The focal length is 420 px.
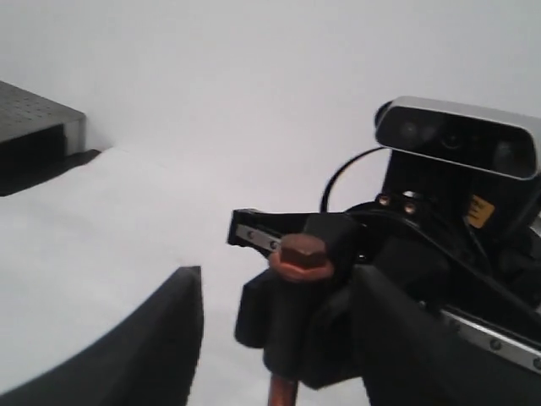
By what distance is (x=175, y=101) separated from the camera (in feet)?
2.58

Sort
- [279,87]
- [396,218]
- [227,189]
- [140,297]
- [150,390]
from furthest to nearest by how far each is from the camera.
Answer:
[227,189] → [279,87] → [140,297] → [396,218] → [150,390]

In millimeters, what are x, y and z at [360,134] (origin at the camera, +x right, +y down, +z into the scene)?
(150, -85, 700)

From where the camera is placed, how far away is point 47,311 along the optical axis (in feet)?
1.58

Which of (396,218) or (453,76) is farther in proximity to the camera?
(453,76)

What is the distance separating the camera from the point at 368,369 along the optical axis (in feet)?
0.34

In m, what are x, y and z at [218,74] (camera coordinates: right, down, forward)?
(-0.093, -0.197, 0.741)

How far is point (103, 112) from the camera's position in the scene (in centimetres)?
84.8

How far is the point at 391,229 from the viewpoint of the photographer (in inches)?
7.64

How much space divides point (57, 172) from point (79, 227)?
17.4 centimetres

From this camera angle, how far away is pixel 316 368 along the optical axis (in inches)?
5.78

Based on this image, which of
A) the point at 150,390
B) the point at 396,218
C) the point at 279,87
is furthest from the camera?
the point at 279,87

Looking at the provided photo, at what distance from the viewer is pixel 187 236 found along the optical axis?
686 millimetres

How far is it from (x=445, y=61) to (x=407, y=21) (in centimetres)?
8.1

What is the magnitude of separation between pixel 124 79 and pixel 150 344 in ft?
2.64

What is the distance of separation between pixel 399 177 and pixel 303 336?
0.11m

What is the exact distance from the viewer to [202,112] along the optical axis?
0.78 meters

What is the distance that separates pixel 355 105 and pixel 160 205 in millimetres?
380

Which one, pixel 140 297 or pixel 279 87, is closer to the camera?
pixel 140 297

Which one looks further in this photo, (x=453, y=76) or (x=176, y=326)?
(x=453, y=76)

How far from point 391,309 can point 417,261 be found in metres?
0.09

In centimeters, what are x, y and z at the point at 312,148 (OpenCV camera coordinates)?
(7.3, -6.5, 73.7)

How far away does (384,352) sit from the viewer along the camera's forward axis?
90 millimetres
